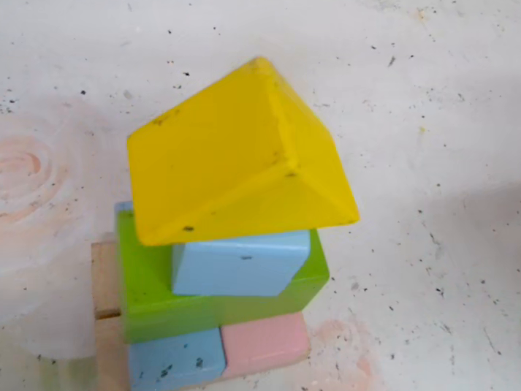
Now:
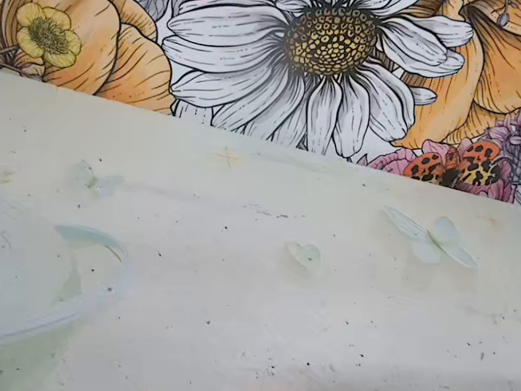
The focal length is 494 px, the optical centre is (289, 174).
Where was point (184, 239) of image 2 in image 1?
out of view
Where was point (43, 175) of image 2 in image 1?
out of view
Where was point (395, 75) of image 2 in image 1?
out of view
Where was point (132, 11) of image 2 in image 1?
out of view
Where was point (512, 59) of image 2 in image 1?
out of view
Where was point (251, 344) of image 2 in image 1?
out of view
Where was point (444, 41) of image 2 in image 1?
out of view
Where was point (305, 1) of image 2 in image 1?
out of view
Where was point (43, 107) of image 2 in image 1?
out of view
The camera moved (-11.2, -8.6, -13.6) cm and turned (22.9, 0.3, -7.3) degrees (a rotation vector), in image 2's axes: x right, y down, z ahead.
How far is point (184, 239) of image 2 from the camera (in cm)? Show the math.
In image 1: out of view, so can't triangulate
Depth ~ 41.0 cm
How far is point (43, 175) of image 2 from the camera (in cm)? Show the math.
In image 1: out of view, so can't triangulate
Depth ~ 40.0 cm
